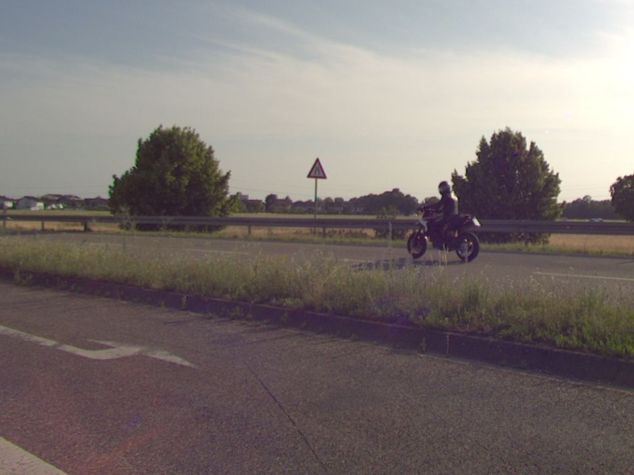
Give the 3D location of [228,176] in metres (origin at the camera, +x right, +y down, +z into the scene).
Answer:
(-4.45, -3.16, 38.47)

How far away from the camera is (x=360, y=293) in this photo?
848cm

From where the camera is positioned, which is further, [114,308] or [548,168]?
[548,168]

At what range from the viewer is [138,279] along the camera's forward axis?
11928 mm

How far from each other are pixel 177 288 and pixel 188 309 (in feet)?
3.34

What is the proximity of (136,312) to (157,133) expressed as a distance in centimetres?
2955

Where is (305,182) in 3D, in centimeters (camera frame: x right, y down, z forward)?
(-35, -190, 2533)

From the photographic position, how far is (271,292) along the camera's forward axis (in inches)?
376

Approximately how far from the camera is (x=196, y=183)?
3771cm

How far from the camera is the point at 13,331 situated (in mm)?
9266

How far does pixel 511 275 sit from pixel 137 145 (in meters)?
29.8

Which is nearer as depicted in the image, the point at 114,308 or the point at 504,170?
the point at 114,308

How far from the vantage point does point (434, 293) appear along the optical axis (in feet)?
26.8

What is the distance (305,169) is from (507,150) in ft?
32.3

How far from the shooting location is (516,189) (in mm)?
29160

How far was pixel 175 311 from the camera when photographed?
10026 millimetres

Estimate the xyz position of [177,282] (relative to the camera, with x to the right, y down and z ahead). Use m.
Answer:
(-1.97, 0.62, 11.01)

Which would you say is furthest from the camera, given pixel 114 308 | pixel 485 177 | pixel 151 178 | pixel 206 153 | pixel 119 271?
pixel 206 153

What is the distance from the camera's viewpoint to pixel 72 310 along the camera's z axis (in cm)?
1067

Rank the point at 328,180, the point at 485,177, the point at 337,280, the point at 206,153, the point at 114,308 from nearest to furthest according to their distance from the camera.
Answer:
1. the point at 337,280
2. the point at 114,308
3. the point at 328,180
4. the point at 485,177
5. the point at 206,153

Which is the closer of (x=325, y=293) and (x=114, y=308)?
(x=325, y=293)

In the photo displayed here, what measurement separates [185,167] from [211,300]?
93.1 feet

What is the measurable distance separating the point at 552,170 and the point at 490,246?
1788 cm
